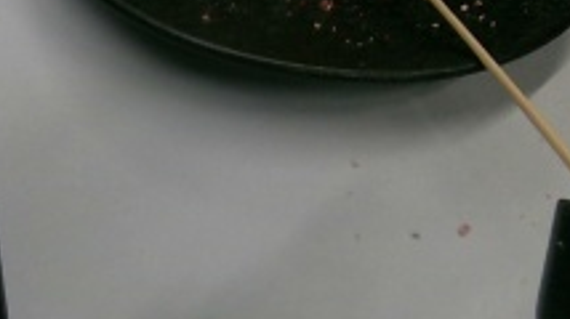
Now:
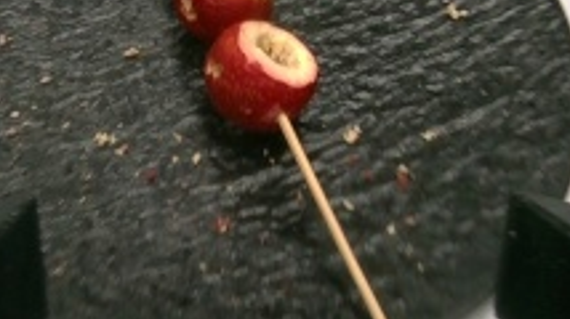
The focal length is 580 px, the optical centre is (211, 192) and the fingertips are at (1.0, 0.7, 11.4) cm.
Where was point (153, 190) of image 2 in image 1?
out of view
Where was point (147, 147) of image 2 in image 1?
out of view
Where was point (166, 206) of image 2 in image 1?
out of view
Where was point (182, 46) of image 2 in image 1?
out of view
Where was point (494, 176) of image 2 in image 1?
out of view
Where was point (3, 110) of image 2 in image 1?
out of view
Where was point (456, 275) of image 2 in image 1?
[521, 28]
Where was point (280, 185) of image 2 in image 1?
out of view
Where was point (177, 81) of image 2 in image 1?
out of view
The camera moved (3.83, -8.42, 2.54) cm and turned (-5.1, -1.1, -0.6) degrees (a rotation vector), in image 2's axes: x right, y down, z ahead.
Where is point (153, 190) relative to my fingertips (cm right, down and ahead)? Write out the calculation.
Match in image 1: out of view, so can't triangulate
Depth ≈ 15.7 cm
Right of the camera = (x - centre x) * depth / focal length = (153 - 211) * 15.7 / 580 = -1.6 cm
Down from the camera = (y - centre y) * depth / focal length = (190 - 192) * 15.7 / 580 = -0.1 cm
Offset = (right, down, depth) - fingertips = (-1.6, -0.1, 15.7) - (1.0, 0.7, 11.4) = (-2.6, -0.8, 4.3) cm
Between the fingers? no
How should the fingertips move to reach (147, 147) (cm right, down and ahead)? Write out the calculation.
Match in image 1: out of view, so can't triangulate
Depth ≈ 16.4 cm
Right of the camera = (x - centre x) * depth / focal length = (147 - 211) * 16.4 / 580 = -1.8 cm
Down from the camera = (y - centre y) * depth / focal length = (147 - 192) * 16.4 / 580 = -1.3 cm
Offset = (right, down, depth) - fingertips = (-1.8, -1.3, 16.4) - (1.0, 0.7, 11.4) = (-2.8, -2.0, 5.0) cm
Between the fingers? no
